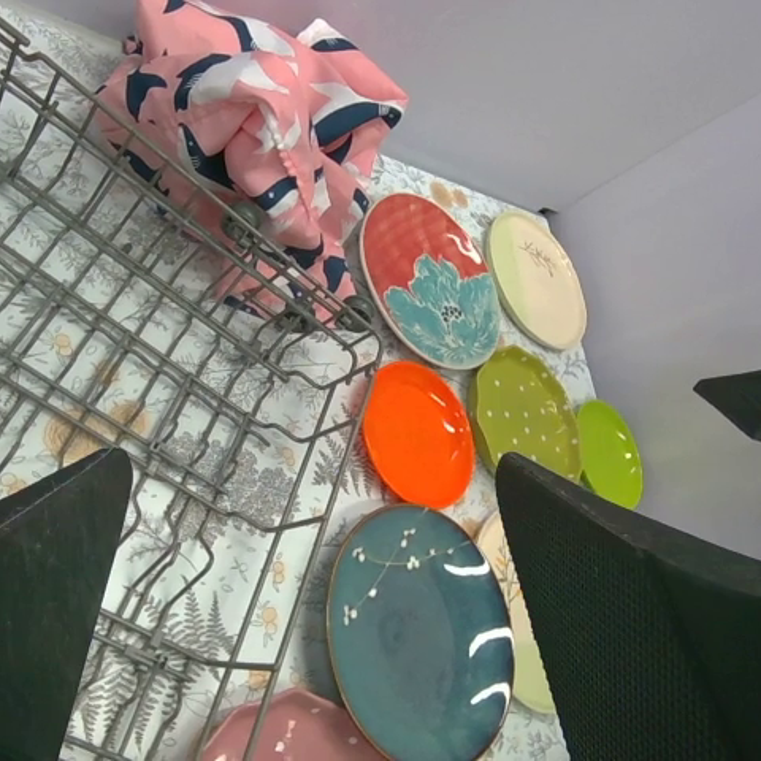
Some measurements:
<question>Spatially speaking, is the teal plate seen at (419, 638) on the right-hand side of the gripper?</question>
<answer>yep</answer>
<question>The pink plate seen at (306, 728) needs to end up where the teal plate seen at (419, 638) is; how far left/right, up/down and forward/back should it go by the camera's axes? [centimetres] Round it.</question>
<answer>right by 10 centimetres, up by 3 centimetres, forward by 8 centimetres</answer>
